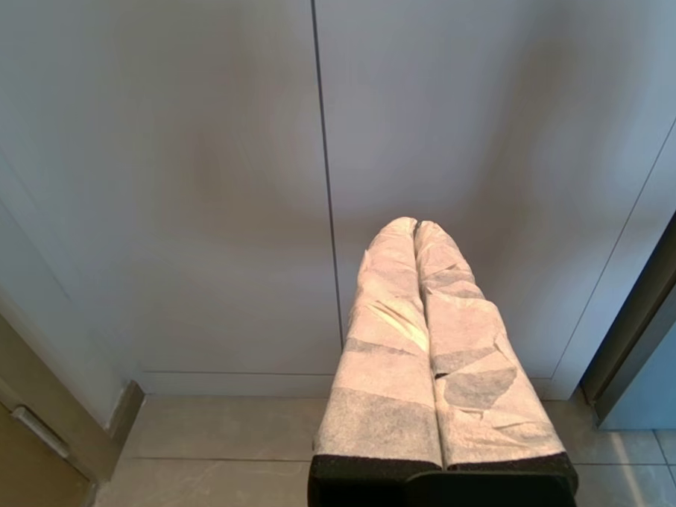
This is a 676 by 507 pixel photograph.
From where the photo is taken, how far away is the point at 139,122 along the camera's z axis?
2.147ft

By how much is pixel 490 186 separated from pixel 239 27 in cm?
39.2

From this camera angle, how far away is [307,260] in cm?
83.2

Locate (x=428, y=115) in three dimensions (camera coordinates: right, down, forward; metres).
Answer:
(0.114, -0.177, 0.631)

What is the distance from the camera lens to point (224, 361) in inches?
41.79

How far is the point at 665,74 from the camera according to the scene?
0.575 meters

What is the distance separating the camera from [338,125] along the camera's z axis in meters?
0.648

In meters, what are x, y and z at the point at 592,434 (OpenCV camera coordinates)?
(0.571, 0.406, 1.067)

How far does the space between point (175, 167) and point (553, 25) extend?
20.21 inches

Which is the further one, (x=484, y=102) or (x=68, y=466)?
(x=68, y=466)

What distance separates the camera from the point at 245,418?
3.718ft

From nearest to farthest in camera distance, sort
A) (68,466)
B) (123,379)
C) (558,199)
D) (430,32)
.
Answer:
1. (430,32)
2. (558,199)
3. (68,466)
4. (123,379)

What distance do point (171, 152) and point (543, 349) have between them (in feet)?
2.586

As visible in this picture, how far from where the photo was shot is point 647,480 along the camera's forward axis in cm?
99.4

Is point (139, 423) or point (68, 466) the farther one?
point (139, 423)

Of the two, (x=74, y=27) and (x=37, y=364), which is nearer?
(x=74, y=27)

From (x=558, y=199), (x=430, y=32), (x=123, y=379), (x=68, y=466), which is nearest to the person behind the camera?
(x=430, y=32)

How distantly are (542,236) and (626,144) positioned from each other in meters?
0.184

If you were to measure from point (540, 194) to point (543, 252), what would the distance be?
0.125 m

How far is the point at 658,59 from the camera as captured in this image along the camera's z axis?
562 mm

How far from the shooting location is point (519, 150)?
66.0cm

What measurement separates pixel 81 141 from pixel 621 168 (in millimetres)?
737

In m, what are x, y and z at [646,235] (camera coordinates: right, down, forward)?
(0.489, -0.030, 0.756)
